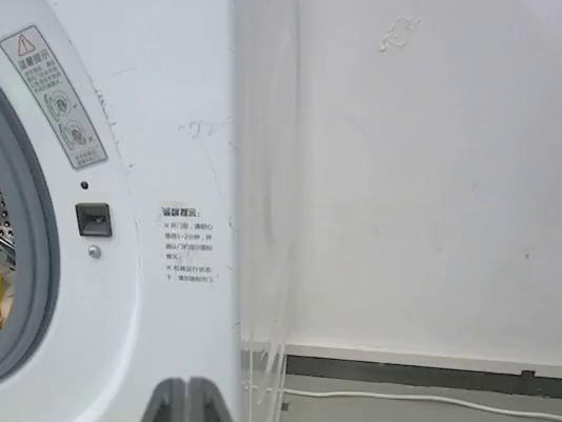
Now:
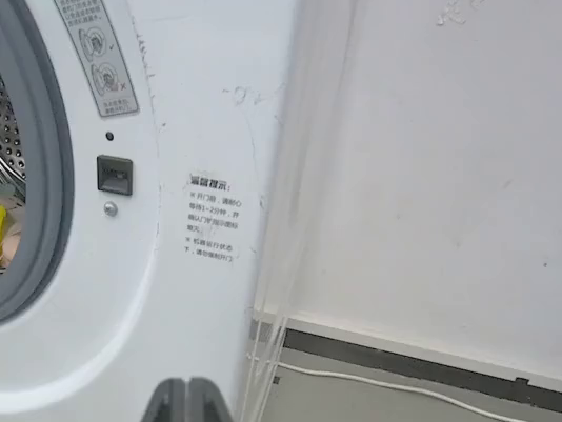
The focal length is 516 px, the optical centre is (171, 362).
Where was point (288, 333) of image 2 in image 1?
[288, 359]
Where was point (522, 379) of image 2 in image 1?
[528, 371]
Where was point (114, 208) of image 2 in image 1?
[97, 250]
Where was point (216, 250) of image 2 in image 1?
[196, 274]
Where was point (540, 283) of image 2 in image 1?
[525, 275]
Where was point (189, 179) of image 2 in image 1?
[161, 211]
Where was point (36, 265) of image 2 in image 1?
[31, 316]
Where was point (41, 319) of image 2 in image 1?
[43, 367]
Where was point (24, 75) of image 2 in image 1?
[0, 142]
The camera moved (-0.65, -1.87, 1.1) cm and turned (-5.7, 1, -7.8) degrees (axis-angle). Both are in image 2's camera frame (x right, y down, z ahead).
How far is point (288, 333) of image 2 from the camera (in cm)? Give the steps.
In image 1: (288, 359)
Lens distortion: small
With the camera's turn undone = (288, 359) rotated by (5.7, -1, 7.8) degrees = (282, 323)
Disparity in y = 323 - 333 = -10 px
Pixels from centre = 323 - 362 = -39 px
Depth = (focal length * move down - pixels from centre * move ahead) / disparity = (516 * (-1.87) - (-39) * 1.1) / (-10) = (-964.92 - (-42.9)) / (-10) = -922.02 / (-10) = 92.2 cm
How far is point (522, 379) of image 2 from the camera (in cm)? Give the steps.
In image 1: (528, 371)
Lens distortion: too large to triangulate
Depth: about 82.5 cm
